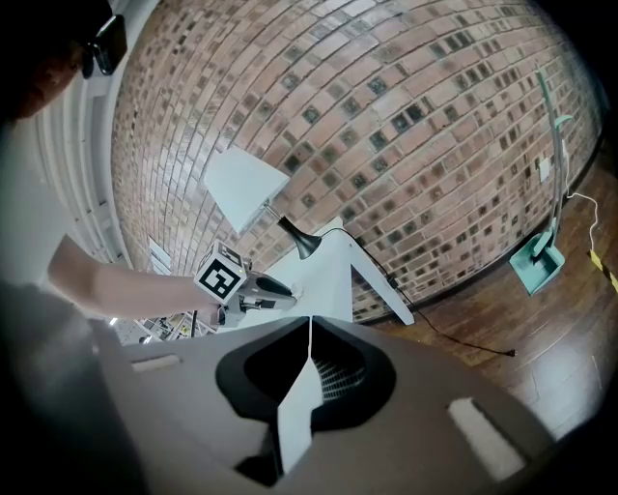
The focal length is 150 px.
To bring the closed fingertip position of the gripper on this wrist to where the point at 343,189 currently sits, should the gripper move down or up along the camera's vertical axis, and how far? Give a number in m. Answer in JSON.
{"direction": "up", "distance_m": 0.236}

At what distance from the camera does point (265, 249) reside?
0.666 meters

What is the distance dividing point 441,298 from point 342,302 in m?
0.786

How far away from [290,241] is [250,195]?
320 mm

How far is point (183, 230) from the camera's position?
2.342 feet

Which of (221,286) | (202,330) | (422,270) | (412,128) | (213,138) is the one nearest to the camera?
(221,286)

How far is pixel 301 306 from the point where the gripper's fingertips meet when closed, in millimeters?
191

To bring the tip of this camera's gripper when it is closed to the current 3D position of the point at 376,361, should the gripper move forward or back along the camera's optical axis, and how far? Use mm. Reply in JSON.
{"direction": "back", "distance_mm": 55}

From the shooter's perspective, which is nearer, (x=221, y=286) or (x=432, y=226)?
(x=221, y=286)

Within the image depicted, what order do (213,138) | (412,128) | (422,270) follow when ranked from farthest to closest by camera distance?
(422,270) → (213,138) → (412,128)

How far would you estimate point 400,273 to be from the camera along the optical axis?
1.946 ft

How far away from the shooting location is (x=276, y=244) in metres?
0.631

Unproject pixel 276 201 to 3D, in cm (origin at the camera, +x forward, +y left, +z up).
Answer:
(51.4, 12.5, 16.5)

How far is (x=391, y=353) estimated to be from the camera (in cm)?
5.6

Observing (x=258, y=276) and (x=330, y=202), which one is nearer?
(x=258, y=276)

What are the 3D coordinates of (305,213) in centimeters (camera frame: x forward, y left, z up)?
(52.1, 1.8, 12.2)

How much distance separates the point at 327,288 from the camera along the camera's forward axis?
0.869 feet

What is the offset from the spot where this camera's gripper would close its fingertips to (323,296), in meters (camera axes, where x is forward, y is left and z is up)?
(0.151, -0.031, -0.038)

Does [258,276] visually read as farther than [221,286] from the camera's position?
Yes

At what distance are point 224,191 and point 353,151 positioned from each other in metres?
0.373

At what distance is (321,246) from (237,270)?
0.864 ft

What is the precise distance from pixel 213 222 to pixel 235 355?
74.4 centimetres

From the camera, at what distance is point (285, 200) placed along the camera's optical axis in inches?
19.96

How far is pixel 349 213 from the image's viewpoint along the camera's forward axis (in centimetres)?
48.9

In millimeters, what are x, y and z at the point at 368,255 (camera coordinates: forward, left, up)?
(562, -232, -37)

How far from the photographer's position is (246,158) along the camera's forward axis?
1.042ft

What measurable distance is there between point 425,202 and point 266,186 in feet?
1.628
